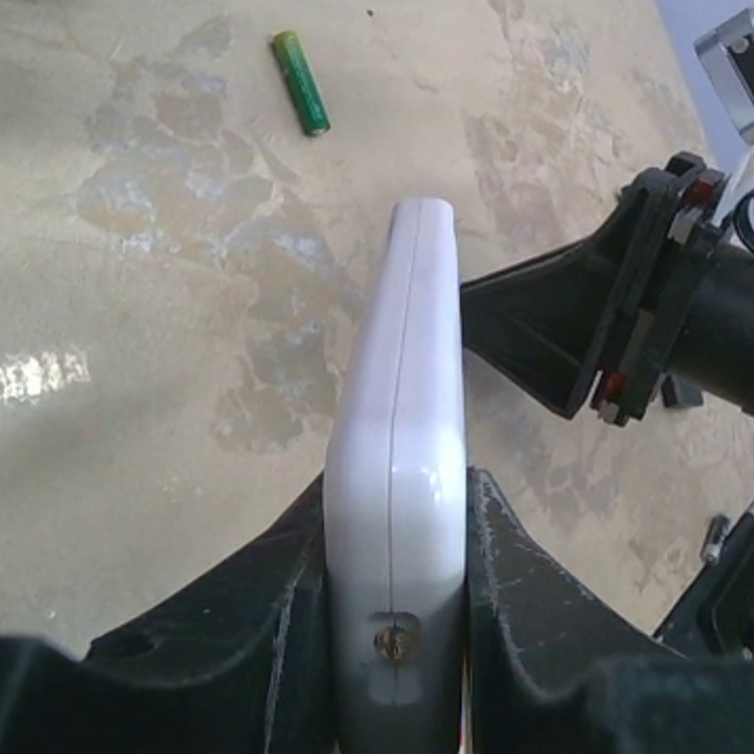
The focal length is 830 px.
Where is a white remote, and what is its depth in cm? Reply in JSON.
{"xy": [405, 363], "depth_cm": 11.2}
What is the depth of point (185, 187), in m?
0.289
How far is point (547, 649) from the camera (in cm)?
7.2
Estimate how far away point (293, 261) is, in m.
0.318
